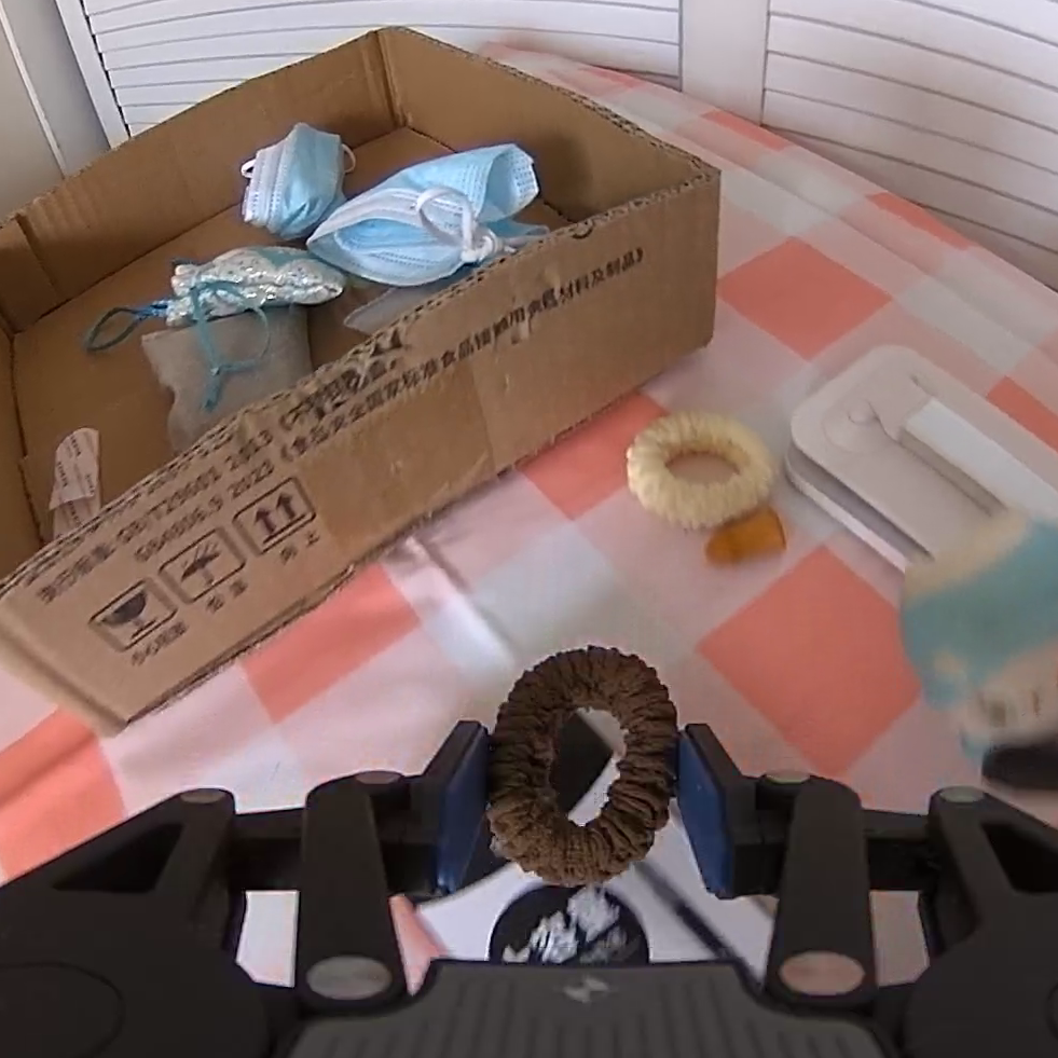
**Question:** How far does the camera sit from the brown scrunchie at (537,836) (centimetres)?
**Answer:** Approximately 14.2 centimetres.

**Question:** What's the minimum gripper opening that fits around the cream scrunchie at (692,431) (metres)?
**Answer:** I'd estimate 0.047 metres.

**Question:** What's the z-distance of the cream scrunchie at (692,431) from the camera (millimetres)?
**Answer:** Somewhere near 259 millimetres.

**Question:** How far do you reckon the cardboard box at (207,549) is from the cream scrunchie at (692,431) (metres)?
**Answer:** They're about 0.153 metres apart.

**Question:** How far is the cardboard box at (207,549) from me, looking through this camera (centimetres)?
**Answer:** The depth is 19.7 centimetres.

